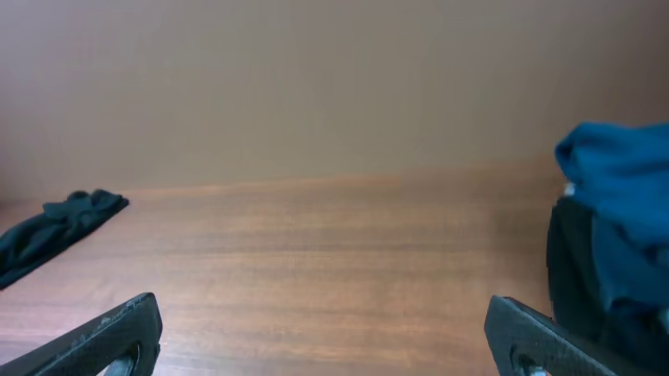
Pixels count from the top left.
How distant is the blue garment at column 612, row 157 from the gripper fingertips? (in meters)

~0.313 m

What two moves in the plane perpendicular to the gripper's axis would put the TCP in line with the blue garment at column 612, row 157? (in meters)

right: 0.239 m / down: 0.024 m

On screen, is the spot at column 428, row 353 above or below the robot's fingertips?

below

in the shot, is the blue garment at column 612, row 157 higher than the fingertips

yes

